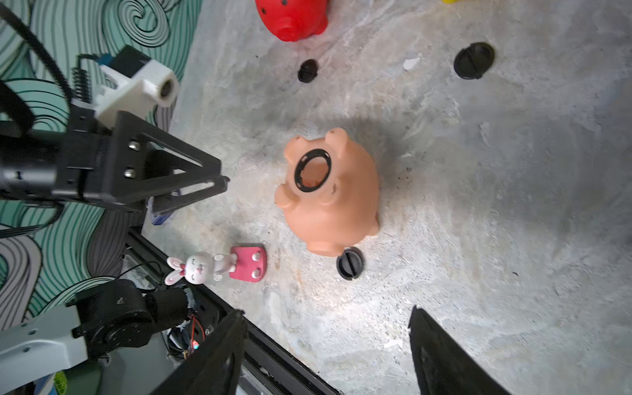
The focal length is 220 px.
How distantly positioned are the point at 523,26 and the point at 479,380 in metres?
0.33

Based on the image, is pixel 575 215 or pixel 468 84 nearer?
pixel 575 215

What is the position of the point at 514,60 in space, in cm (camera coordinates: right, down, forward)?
(20.8, -13.6, 23.9)

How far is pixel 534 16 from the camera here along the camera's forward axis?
23.7 centimetres

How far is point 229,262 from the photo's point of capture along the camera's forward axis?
0.35 m

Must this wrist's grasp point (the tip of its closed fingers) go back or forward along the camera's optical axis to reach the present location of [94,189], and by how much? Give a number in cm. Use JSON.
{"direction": "forward", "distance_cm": 6.4}

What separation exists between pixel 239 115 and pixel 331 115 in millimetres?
200

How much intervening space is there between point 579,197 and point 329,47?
34.9 centimetres

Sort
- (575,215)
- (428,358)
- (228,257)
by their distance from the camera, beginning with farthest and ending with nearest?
(228,257) > (575,215) > (428,358)

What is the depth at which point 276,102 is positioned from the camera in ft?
1.27

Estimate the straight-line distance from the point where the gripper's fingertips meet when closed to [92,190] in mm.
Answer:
185

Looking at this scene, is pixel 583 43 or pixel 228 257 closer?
pixel 583 43

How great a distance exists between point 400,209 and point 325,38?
28.2 cm

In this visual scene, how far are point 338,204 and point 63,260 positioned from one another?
68.8 cm

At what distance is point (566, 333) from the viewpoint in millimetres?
194

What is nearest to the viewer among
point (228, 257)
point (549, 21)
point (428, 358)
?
point (428, 358)

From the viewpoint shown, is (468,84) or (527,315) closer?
(527,315)

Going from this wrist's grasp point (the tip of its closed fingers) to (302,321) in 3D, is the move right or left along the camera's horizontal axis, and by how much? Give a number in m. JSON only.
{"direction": "left", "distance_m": 0.026}

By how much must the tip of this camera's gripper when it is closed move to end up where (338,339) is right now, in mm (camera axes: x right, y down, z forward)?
(21, 120, 185)

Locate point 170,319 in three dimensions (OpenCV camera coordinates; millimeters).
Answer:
(-257, 197, 377)

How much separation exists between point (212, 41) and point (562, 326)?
71.6 cm

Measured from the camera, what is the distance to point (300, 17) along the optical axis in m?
0.31

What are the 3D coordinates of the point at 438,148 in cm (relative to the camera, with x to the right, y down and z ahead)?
(13.7, -5.0, 26.0)

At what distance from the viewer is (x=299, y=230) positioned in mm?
218

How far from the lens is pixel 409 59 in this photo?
29.1 cm

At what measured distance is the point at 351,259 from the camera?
0.936 ft

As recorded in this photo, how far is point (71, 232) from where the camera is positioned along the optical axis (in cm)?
50.4
